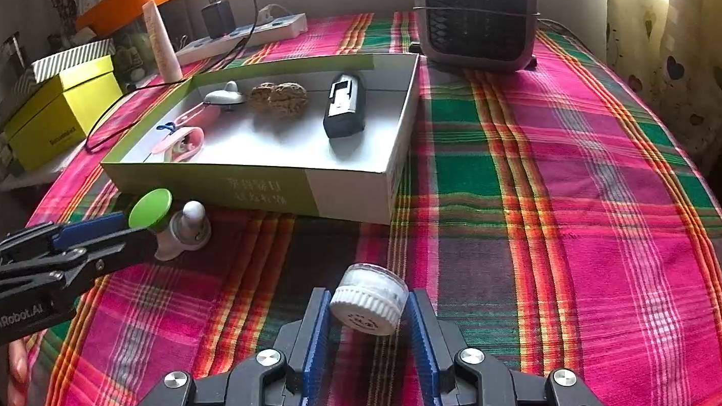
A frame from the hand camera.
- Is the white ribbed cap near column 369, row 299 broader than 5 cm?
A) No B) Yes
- A
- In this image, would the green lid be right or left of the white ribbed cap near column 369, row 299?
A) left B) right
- A
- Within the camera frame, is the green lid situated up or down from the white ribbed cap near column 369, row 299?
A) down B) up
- B
